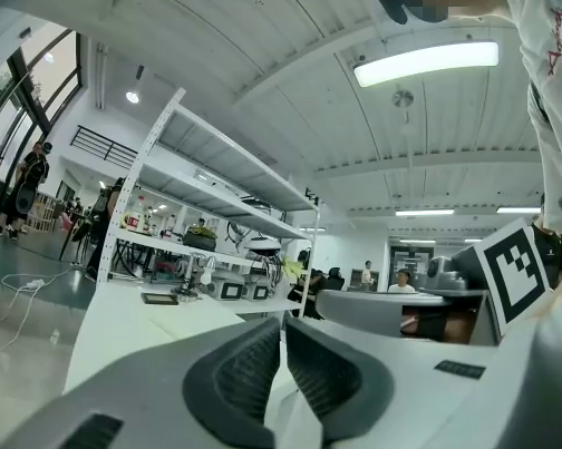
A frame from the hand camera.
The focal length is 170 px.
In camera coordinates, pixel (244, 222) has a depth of 180 centimetres.
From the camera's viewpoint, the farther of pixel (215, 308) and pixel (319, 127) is pixel (319, 127).
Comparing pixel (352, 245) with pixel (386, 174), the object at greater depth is pixel (352, 245).
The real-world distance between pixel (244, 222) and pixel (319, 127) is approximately 158 centimetres.
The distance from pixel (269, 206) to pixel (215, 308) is 132 centimetres.
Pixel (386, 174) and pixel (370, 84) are 198 centimetres apart.
